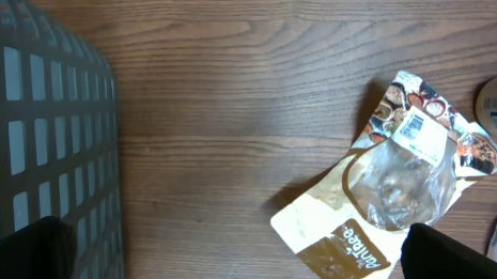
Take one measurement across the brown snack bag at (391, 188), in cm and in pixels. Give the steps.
Physical size ≈ 20.9 cm
Opposite edges: (317, 275), (457, 113)
Apparent size = √((457 − 317)² + (275 − 113)²) = 214 px
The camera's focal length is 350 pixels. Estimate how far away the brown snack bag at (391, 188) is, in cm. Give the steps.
Depth = focal length × physical size / apparent size = 350 × 20.9 / 214 = 34.2 cm
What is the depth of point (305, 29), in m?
0.371
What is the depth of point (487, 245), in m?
0.371
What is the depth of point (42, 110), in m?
0.190
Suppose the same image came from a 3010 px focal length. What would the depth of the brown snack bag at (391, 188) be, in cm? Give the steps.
Depth = focal length × physical size / apparent size = 3010 × 20.9 / 214 = 294.0 cm
